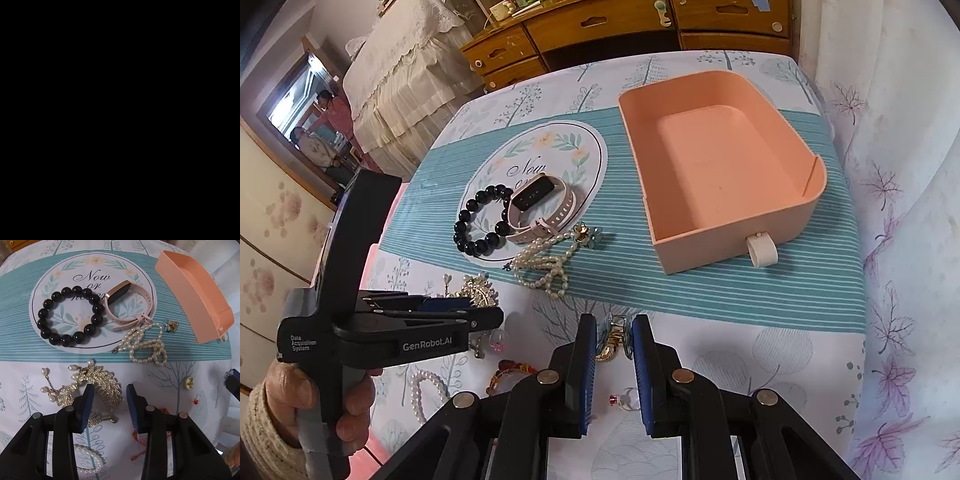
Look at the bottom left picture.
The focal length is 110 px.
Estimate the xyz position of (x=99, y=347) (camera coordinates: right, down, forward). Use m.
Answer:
(-0.025, -0.014, 0.132)

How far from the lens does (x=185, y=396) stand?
0.483 feet

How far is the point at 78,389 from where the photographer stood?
4.87 inches

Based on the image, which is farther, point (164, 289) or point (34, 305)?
point (164, 289)

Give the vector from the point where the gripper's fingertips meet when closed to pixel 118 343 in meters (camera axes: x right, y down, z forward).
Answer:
(0.009, -0.050, 0.005)

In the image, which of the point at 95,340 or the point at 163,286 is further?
the point at 163,286

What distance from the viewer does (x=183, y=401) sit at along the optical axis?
0.146 m

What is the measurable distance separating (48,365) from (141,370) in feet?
0.382

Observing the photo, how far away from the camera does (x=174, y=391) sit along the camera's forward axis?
144mm

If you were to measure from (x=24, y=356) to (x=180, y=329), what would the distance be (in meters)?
0.234

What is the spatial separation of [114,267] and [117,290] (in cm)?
8.1

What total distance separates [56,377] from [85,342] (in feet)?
0.187

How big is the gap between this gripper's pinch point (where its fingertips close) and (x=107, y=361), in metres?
0.030

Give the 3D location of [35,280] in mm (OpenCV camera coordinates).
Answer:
(-149, -145, 123)

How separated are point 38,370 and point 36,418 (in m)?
0.079

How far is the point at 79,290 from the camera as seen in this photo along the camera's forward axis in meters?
0.124

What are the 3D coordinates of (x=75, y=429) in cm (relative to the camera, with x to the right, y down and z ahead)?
(-2.9, 4.9, 6.4)

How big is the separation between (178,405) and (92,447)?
0.138 meters

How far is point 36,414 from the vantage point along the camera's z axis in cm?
6.2

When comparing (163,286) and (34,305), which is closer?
(34,305)

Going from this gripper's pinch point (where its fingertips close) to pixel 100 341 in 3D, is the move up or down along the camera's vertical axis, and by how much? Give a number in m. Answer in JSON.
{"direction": "up", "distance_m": 0.053}

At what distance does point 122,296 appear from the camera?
0.144 m

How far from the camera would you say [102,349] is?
5.23 inches

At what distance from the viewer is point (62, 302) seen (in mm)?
129

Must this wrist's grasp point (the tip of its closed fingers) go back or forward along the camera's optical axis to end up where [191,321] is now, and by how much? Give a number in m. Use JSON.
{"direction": "forward", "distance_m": 0.023}
